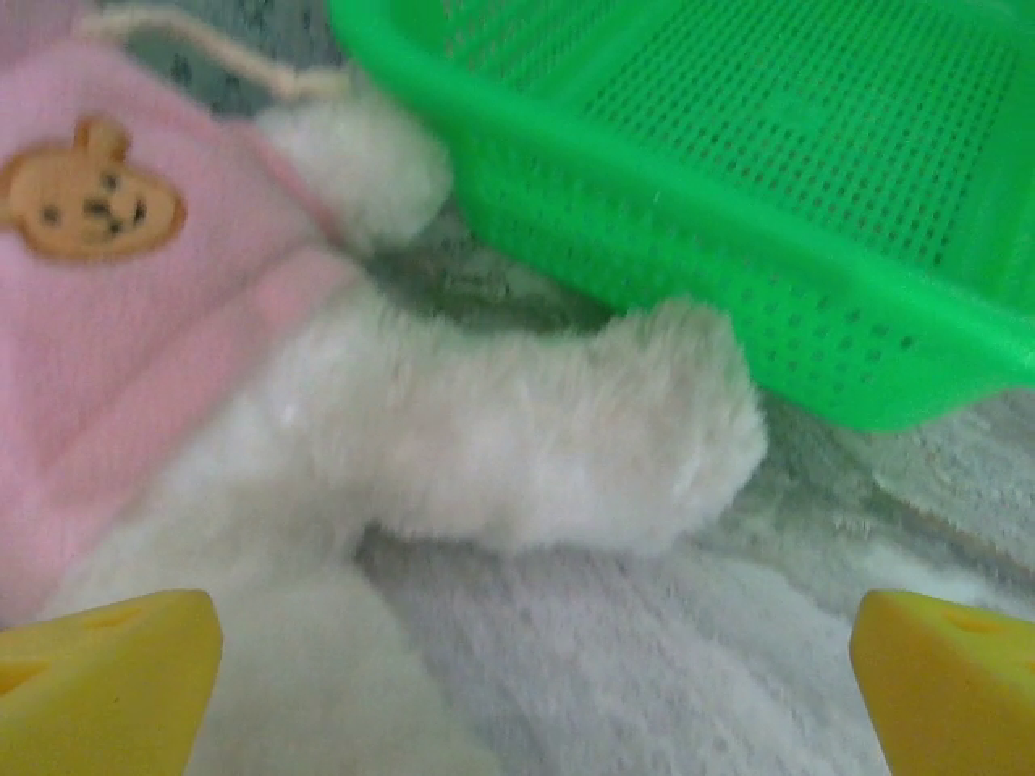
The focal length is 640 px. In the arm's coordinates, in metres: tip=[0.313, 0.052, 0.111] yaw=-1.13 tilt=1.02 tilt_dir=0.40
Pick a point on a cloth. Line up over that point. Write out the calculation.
Cloth: at (164, 251)
Where the gripper would land: (514, 703)
Gap right in the picture ≈ -0.075 m
Gap up in the picture ≈ 0.072 m
Picture right, in the arm's axes = (cos(yaw), sin(yaw)) = (cos(-1.13), sin(-1.13)) = (0.427, -0.904)
Picture up, in the arm's axes = (-sin(yaw), cos(yaw)) = (0.904, 0.427)
Move = gap right × picture right + gap up × picture up = -0.075 × (0.427, -0.904) + 0.072 × (0.904, 0.427) = (0.033, 0.099) m
Target = tip + move = (0.313, 0.052) + (0.033, 0.099) = (0.346, 0.151) m
Distance to move = √(0.033² + 0.099²) = 0.104 m
Already lined up (within 0.02 m)? 0.104 ≥ 0.02, so no
